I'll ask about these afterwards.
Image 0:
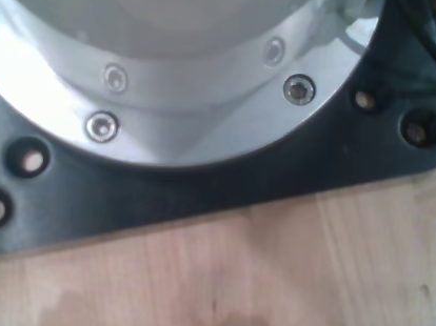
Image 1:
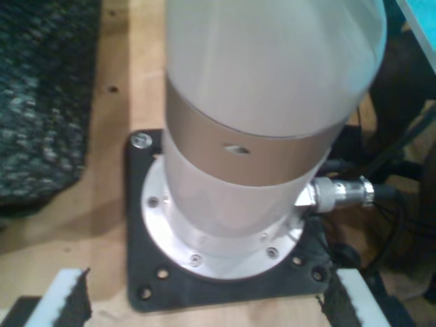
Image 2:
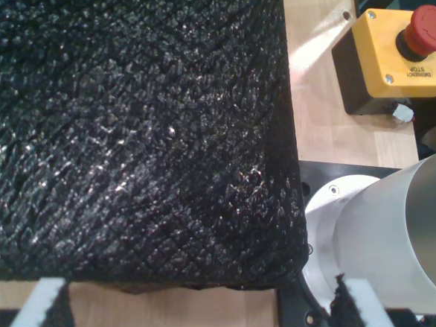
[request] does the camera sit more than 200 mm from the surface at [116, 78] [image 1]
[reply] yes
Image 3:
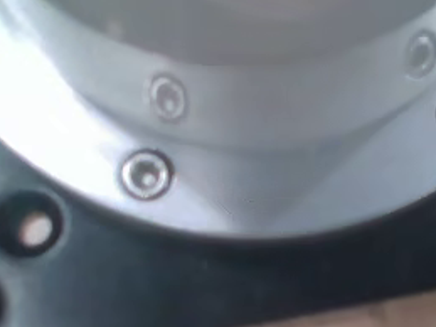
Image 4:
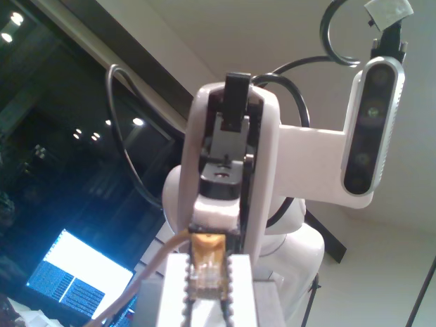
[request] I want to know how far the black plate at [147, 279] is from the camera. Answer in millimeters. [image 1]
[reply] Maybe 284 mm.
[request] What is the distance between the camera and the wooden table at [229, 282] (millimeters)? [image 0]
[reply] Close to 180 mm.
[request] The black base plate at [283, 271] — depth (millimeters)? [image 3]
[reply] I'd say 179 mm.
